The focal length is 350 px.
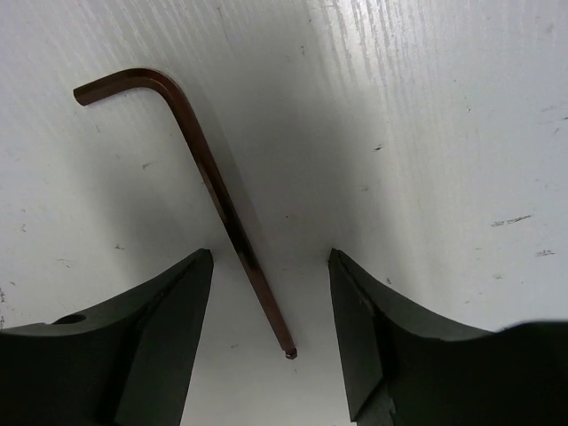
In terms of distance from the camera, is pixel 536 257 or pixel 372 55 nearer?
pixel 372 55

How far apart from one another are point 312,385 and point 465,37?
0.573 ft

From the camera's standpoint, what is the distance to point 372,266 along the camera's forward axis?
0.494 ft

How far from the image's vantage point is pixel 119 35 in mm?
109

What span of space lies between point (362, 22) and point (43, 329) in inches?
4.50

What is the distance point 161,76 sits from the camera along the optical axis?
112 mm

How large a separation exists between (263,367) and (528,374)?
6.55 inches

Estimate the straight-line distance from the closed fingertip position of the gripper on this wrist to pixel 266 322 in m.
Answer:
0.038

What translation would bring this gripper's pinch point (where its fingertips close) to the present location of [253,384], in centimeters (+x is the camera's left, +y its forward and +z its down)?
(1.1, 4.1, 7.5)

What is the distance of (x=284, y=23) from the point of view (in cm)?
10.6

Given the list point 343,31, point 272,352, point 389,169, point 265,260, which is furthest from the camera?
point 272,352

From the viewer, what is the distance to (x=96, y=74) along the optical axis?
11.4cm

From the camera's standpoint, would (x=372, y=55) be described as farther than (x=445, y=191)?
No

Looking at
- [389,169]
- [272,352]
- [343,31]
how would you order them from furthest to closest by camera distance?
[272,352], [389,169], [343,31]

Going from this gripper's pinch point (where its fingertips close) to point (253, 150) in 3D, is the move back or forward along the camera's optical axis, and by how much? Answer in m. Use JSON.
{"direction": "back", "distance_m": 0.023}

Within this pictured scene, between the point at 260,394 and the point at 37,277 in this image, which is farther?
the point at 260,394

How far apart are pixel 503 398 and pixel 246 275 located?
0.404ft

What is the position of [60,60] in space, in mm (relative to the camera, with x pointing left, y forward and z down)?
(73, 112, -52)

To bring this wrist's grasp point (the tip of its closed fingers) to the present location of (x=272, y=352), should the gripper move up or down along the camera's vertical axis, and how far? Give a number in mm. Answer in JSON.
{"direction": "down", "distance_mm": 52}

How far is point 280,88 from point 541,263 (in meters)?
0.133

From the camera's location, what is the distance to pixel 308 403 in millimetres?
198

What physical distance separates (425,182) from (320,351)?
0.099 m

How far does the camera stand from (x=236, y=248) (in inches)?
5.68

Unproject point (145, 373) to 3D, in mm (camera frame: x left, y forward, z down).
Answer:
(33, 81, 36)

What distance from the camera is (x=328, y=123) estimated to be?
12.1cm

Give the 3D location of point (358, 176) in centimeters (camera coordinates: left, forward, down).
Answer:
(-2.8, 13.0, -1.6)

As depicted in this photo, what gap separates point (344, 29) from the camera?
107mm
